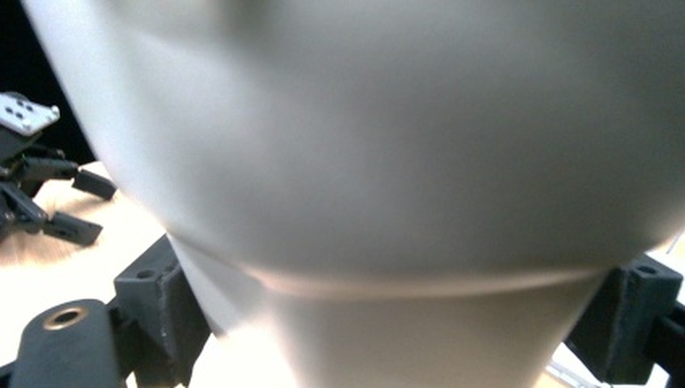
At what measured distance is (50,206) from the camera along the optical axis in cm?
38.8

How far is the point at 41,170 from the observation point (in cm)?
34.8

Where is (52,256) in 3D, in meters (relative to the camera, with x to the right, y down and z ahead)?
(-0.262, 0.057, 0.315)

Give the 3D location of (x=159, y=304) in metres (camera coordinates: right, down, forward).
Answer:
(-0.035, 0.021, 0.066)

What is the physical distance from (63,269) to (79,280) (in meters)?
0.03

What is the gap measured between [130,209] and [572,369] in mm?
416

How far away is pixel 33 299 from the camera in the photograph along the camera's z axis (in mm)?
272

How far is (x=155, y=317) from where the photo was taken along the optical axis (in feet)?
0.22

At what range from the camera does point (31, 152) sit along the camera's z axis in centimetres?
35.1

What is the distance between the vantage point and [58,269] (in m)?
0.30

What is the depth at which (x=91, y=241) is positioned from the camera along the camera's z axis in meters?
0.33

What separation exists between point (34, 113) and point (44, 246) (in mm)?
123

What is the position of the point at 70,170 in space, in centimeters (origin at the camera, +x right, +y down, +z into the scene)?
(-29.2, -2.5, 37.4)

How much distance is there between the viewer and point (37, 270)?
0.982ft

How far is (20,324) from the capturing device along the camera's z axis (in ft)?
0.83
